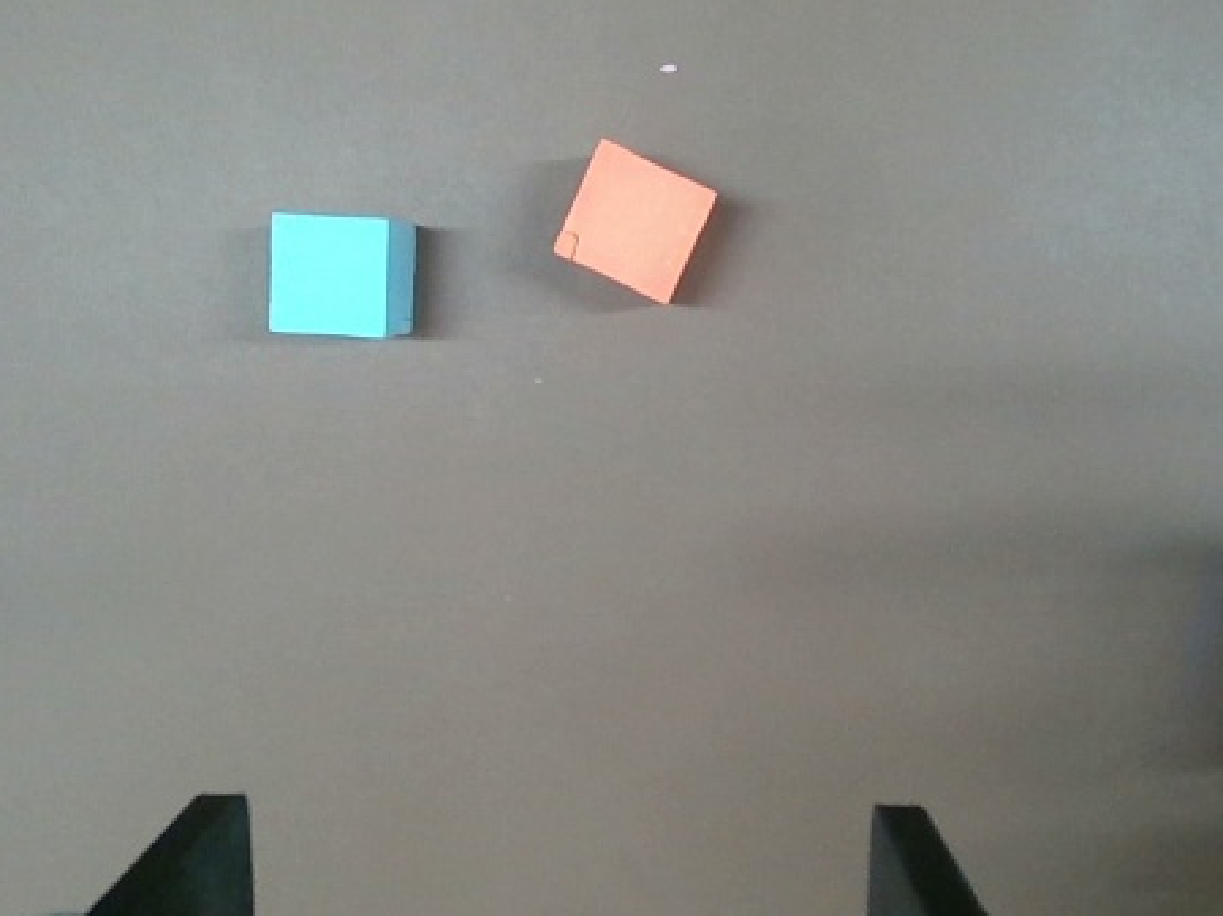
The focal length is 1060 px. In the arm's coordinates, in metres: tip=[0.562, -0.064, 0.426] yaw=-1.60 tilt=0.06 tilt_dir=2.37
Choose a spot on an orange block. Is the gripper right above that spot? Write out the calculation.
Orange block: pixel (634, 218)
Spot straight below the gripper: (640, 471)
Offset right in the image: about 0.001 m
Offset up in the image: about 0.133 m
Image right, in the arm's axes = (cos(yaw), sin(yaw)) = (cos(-1.60), sin(-1.60)) = (-0.029, -1.000)
Image up, in the arm's axes = (-sin(yaw), cos(yaw)) = (1.000, -0.029)
Move = offset right * image right + offset up * image up = 0.001 * (-0.029, -1.000) + 0.133 * (1.000, -0.029) = (0.133, -0.005) m
Goal = tip + move = (0.562, -0.064) + (0.133, -0.005) = (0.695, -0.069) m
Distance to move = sqrt(0.133^2 + (-0.005)^2) = 0.133 m
Lined up (within 0.02 m)? 0.133 >= 0.02, so no
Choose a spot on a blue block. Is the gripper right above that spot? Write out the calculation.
Blue block: pixel (338, 270)
Spot straight below the gripper: (640, 471)
Offset right in the image: about -0.146 m
Offset up in the image: about 0.111 m
Image right, in the arm's axes = (cos(yaw), sin(yaw)) = (cos(-1.60), sin(-1.60)) = (-0.029, -1.000)
Image up, in the arm's axes = (-sin(yaw), cos(yaw)) = (1.000, -0.029)
Move = offset right * image right + offset up * image up = -0.146 * (-0.029, -1.000) + 0.111 * (1.000, -0.029) = (0.115, 0.143) m
Goal = tip + move = (0.562, -0.064) + (0.115, 0.143) = (0.677, 0.079) m
Distance to move = sqrt(0.115^2 + 0.143^2) = 0.184 m
Lined up (within 0.02 m)? 0.184 >= 0.02, so no
